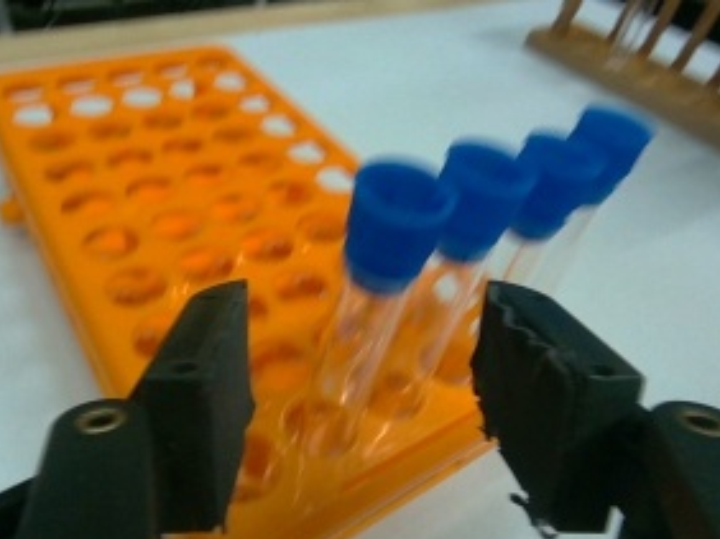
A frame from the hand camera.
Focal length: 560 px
If we cropped this photo down to only its right half, would the test tube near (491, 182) still be in it? -> yes
Which way should the test tube be pushed to move it toward the nearest side edge of the photo, left or right? -> right
Turned upside down by a half turn, would the image show the orange rack near (180, 180) in its right half? -> yes
